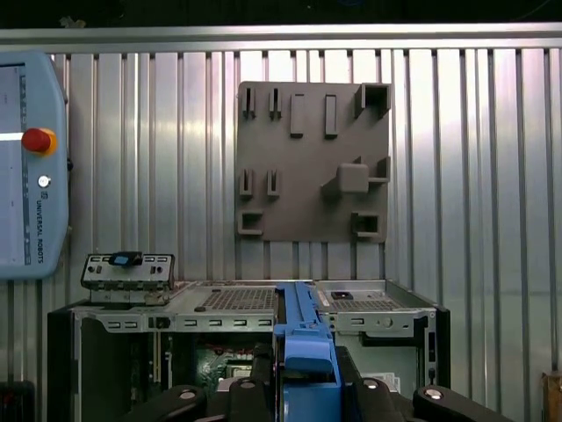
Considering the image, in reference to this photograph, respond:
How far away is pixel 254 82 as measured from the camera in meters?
0.474

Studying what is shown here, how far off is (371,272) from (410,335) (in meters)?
0.172

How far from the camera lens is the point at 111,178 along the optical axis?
0.479 m

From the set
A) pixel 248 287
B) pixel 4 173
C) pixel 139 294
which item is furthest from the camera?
pixel 4 173

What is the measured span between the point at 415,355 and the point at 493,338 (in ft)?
0.775

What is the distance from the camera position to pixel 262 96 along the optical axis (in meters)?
0.473

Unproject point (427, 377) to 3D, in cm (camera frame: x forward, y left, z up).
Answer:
(31.0, -13.2, -14.6)

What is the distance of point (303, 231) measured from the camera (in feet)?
1.549

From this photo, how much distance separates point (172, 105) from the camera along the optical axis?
0.482m

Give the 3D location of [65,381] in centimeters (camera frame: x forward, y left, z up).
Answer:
(30.7, 19.3, -14.8)

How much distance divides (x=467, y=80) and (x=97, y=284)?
1.758 feet

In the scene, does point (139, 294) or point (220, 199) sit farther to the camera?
point (220, 199)

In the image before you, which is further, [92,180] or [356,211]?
[92,180]

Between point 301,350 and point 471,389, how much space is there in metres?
0.480

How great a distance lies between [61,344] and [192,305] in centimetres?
11.8

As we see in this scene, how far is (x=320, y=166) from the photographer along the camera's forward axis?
1.548 ft

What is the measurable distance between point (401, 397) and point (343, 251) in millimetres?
372

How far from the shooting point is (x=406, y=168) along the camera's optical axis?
48.2cm

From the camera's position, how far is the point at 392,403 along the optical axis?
100mm

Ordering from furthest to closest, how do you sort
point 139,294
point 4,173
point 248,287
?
point 4,173 → point 248,287 → point 139,294

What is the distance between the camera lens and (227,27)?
1.582ft

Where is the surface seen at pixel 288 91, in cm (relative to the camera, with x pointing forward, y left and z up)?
(47.0, -1.0, 16.7)

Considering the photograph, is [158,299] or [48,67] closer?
[158,299]
